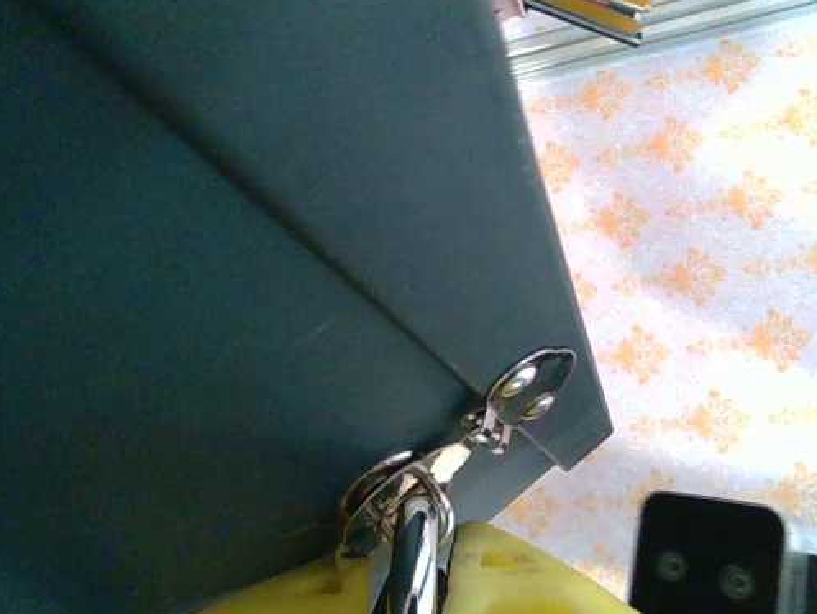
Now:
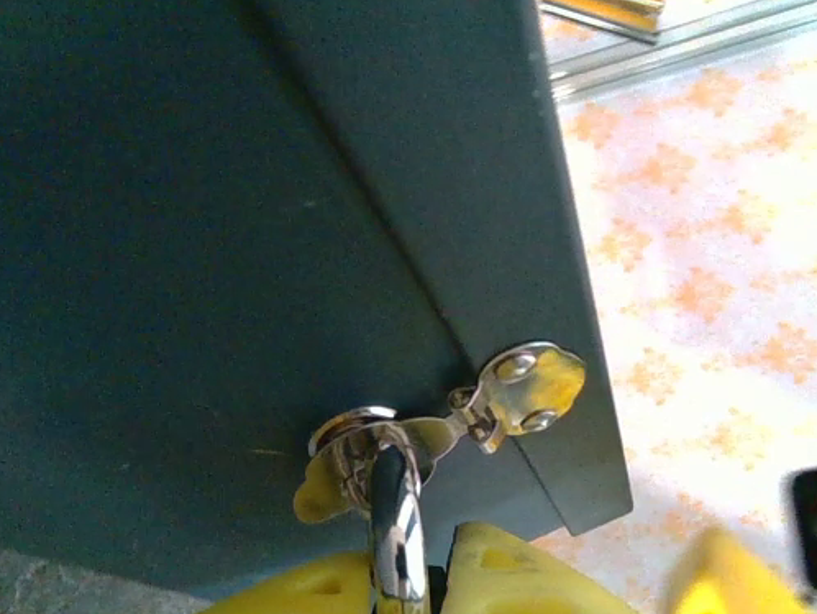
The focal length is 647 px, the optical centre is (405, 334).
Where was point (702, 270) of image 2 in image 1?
[698, 251]
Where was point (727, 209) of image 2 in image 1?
[729, 190]
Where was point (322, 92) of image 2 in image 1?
moved
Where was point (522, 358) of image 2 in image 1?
moved
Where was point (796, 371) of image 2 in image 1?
[779, 358]
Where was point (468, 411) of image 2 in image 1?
moved
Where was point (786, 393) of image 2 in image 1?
[768, 380]
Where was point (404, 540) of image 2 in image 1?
moved
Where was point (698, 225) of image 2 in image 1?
[698, 205]
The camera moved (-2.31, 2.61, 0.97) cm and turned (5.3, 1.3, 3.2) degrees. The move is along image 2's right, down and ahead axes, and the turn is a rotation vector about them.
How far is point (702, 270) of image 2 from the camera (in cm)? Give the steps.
Same point in image 1: (698, 251)
Lens distortion: small
Without the rotation = (698, 251) rotated by (-5.3, -1.3, -3.2) degrees = (675, 296)
Disparity in x = 675 - 702 = -27 px
Pixels from centre = 675 - 405 = 270 px
Depth = (focal length * move right - pixels from centre * move ahead) / disparity = (647 * (-2.31) - 270 * 0.97) / (-27) = (-1494.57 - 261.9) / (-27) = -1756.47 / (-27) = 65.1 cm
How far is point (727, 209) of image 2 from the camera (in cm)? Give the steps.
Same point in image 1: (729, 190)
Lens distortion: small
Without the rotation = (729, 190) rotated by (-5.3, -1.3, -3.2) degrees = (699, 236)
Disparity in x = 699 - 727 = -28 px
Pixels from centre = 699 - 405 = 294 px
Depth = (focal length * move right - pixels from centre * move ahead) / disparity = (647 * (-2.31) - 294 * 0.97) / (-28) = (-1494.57 - 285.18) / (-28) = -1779.75 / (-28) = 63.6 cm
